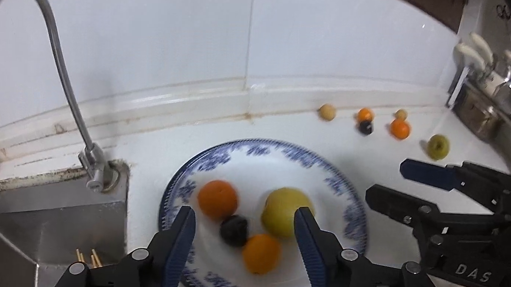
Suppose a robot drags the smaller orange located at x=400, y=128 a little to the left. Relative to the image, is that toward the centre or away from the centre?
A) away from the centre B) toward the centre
B
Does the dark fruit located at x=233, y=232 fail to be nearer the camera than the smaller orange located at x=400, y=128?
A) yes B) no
B
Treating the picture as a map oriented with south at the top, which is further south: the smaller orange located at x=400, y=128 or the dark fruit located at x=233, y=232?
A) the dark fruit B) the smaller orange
B
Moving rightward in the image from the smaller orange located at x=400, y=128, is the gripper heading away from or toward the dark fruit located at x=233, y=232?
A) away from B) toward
A
